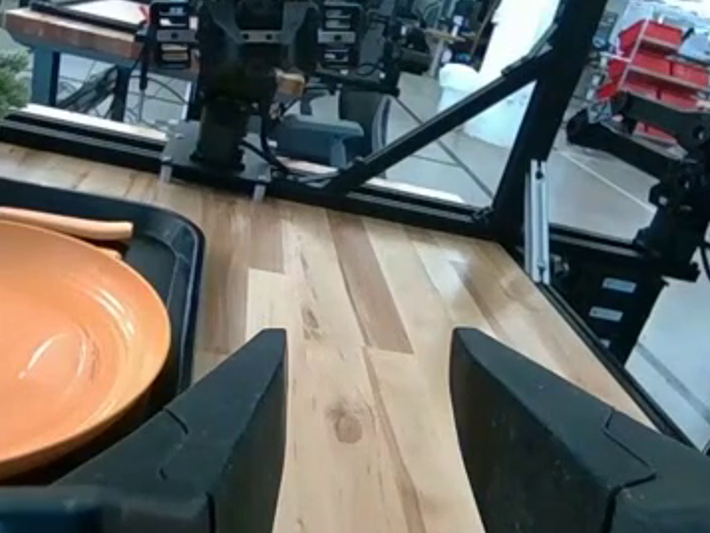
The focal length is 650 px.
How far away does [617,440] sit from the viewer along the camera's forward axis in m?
0.07

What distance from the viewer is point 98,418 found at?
12.14 inches

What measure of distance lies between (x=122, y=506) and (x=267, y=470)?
4.9 centimetres

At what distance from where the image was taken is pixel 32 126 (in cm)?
73.1

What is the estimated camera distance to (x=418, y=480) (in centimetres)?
38.2

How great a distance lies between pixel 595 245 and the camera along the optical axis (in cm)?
87.5

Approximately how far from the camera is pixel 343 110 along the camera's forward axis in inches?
86.45

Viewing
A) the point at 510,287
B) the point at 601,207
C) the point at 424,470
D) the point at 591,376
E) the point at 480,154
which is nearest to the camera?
the point at 424,470

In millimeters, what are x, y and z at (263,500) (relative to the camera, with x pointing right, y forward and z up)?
(-12, 84, -30)

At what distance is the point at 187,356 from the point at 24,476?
4.94 inches

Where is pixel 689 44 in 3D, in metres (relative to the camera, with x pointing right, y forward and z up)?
(2.183, 4.278, 1.456)

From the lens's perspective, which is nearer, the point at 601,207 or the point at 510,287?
the point at 510,287

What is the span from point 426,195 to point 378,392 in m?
0.47

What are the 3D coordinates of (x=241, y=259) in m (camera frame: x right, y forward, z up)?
(-0.105, 0.590, 0.007)

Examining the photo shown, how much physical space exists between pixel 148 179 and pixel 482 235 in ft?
1.38

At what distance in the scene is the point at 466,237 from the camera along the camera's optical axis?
2.727 ft

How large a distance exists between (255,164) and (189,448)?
744 mm

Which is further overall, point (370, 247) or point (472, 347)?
point (370, 247)

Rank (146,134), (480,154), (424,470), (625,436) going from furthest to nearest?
(480,154), (146,134), (424,470), (625,436)

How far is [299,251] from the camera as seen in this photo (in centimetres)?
64.6

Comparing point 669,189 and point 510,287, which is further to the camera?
point 669,189

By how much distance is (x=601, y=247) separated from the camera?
0.88 metres

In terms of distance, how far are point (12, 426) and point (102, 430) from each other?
0.173 feet
